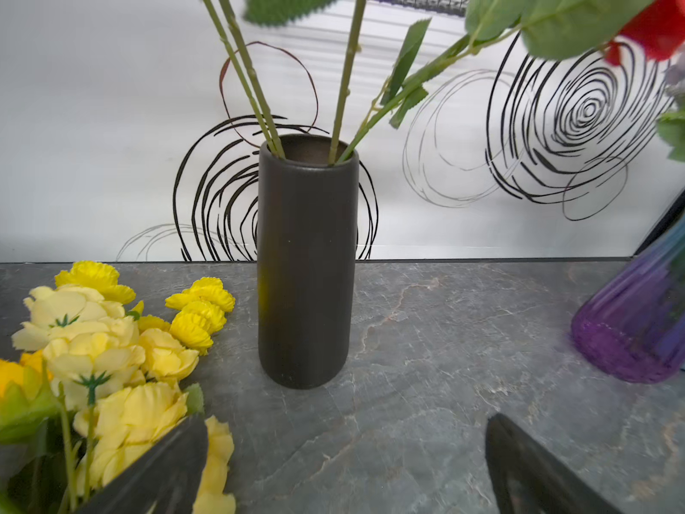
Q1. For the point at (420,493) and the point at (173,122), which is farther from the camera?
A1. Depth comparison of the point at (420,493) and the point at (173,122): the farther is the point at (173,122).

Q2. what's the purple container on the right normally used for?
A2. It's normally used as a vase for holding flowers.

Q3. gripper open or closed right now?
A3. The gripper is open, with its two fingers spread apart.

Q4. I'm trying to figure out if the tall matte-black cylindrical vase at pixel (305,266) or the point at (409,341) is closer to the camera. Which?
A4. Weighing the tall matte-black cylindrical vase at pixel (305,266) against the point at (409,341) for camera distance, the nearer is the tall matte-black cylindrical vase at pixel (305,266).

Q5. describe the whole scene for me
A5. A dark cylindrical vase with green stems in it stands on a grey marbled surface, in front of a white panel with swirling circle patterns. A bunch of yellow and cream flowers is on the left, and a purple see-through vase is at the right edge. Two dark gripper fingers show at the bottom.

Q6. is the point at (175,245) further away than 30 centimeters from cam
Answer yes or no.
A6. yes

